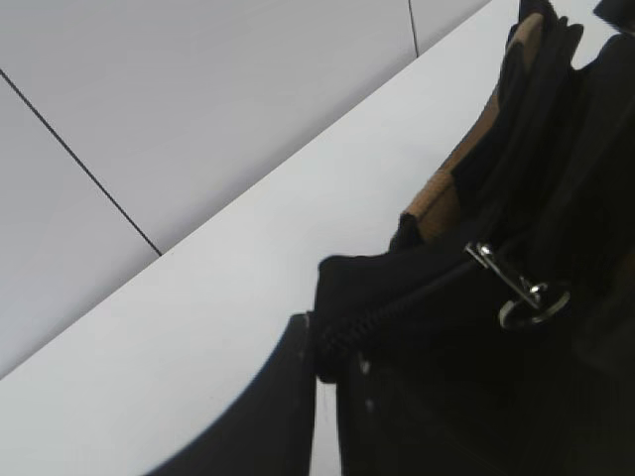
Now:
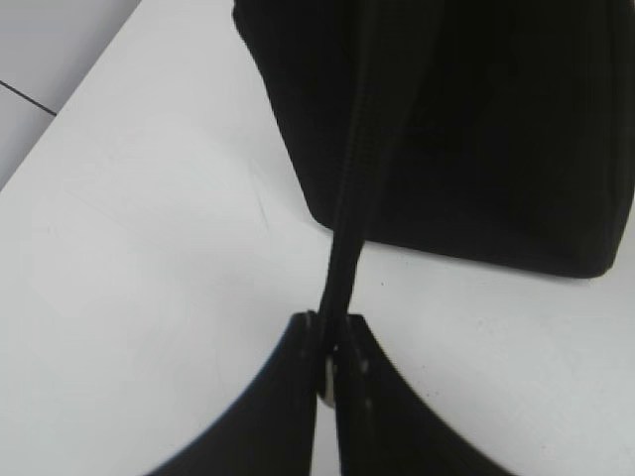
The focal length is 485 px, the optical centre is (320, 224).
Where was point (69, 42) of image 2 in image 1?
[187, 197]
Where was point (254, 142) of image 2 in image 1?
hidden
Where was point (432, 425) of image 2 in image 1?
on the gripper
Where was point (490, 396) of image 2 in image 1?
out of view
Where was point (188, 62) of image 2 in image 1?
[281, 241]
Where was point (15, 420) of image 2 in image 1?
out of view
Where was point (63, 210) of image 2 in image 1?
[136, 340]
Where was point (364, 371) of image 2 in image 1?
on the gripper
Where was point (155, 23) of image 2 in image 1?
[261, 201]
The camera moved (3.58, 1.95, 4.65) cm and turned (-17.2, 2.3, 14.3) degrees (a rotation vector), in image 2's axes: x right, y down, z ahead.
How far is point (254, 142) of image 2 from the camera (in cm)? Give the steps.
Match in image 1: hidden, so can't triangulate
Depth ~ 31.4 cm
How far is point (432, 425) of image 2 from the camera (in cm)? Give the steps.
Match in image 1: it moves with the camera, so can't triangulate
Depth ~ 7.3 cm
